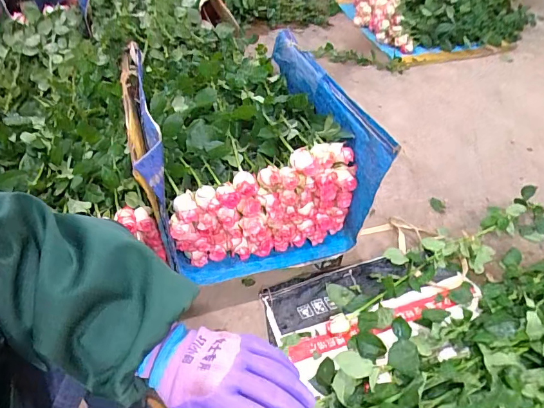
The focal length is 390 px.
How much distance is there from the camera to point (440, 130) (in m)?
1.356

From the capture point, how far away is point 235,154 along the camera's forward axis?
2.904 ft

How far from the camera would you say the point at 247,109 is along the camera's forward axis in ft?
3.026

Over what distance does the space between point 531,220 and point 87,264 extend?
1.122 m

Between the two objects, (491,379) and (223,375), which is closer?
(223,375)

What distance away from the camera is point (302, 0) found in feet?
6.136

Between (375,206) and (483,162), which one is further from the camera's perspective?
(483,162)

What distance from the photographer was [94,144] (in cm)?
96.8

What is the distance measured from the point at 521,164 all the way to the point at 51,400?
135.8cm

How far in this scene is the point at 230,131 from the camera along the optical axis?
999 millimetres

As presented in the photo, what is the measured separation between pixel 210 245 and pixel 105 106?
23.97 inches

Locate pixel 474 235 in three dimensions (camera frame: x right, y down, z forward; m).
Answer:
(0.496, 0.077, 1.002)

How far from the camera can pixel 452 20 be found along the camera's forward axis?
1731 millimetres

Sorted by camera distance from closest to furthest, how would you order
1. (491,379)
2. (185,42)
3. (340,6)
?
(491,379), (185,42), (340,6)

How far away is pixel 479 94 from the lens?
145.0 centimetres

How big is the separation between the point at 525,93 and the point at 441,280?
0.983 m

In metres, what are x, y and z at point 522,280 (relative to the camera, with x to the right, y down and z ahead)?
(0.559, 0.171, 0.920)

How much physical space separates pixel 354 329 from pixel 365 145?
0.382 metres

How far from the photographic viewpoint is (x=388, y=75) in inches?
63.20

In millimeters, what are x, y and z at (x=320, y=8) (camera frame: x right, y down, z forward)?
(236, -961, 1934)

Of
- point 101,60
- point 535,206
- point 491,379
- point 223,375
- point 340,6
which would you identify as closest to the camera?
point 223,375

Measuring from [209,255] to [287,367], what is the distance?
1.695ft
